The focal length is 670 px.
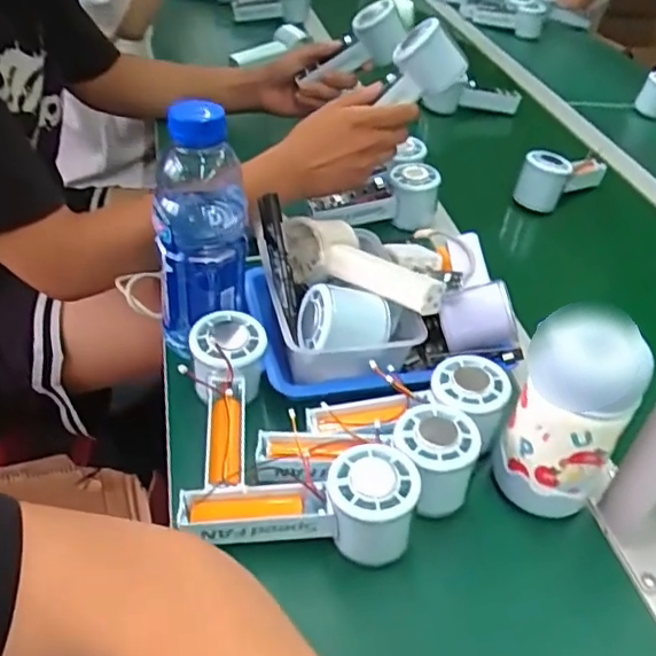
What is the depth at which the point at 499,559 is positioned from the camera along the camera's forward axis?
0.488 meters

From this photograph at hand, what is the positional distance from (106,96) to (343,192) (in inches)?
16.63

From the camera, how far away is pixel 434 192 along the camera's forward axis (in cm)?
78.2

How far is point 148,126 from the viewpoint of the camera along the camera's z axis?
3.095 ft

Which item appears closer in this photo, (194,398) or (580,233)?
(194,398)

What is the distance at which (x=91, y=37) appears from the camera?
34.84 inches

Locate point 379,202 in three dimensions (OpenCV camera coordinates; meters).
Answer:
(0.057, -0.141, 0.753)

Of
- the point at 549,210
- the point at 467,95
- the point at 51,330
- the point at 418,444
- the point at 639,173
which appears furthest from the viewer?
the point at 467,95

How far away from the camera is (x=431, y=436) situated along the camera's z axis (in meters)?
0.448

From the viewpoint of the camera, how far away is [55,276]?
61.5 centimetres

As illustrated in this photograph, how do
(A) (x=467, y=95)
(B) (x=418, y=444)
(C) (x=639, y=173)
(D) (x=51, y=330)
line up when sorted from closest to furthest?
1. (B) (x=418, y=444)
2. (D) (x=51, y=330)
3. (C) (x=639, y=173)
4. (A) (x=467, y=95)

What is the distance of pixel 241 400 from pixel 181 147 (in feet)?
0.618

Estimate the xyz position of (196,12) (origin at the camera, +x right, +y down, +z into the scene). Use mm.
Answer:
(-274, -659, 1403)

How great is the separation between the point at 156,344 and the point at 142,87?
0.372 meters

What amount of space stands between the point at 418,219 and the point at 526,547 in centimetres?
44.9

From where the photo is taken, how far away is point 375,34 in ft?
3.046

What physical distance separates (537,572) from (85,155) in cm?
96.0

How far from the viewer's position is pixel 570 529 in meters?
0.486

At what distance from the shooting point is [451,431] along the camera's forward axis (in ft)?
1.471

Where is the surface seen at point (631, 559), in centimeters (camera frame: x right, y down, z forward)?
(20.4, 15.5, 45.2)

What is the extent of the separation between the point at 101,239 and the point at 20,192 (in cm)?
7.4

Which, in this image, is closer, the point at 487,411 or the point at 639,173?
the point at 487,411
